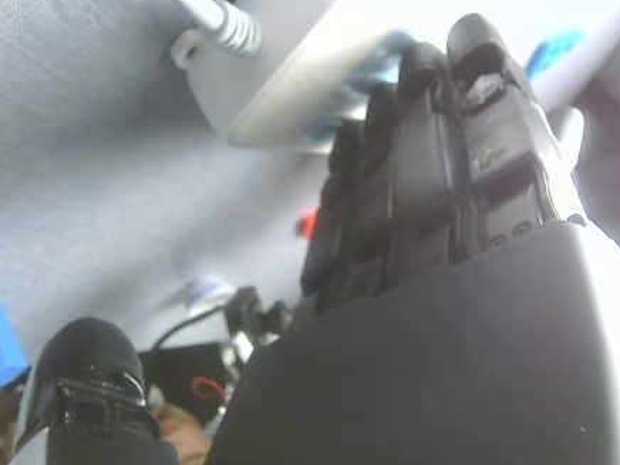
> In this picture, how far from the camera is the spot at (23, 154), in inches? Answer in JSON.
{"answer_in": 6.2}
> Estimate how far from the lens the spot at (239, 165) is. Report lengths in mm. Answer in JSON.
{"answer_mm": 255}
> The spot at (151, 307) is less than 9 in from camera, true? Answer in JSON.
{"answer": false}
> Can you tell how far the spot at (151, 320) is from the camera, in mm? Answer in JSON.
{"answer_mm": 420}
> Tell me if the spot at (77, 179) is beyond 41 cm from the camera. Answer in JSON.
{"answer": false}
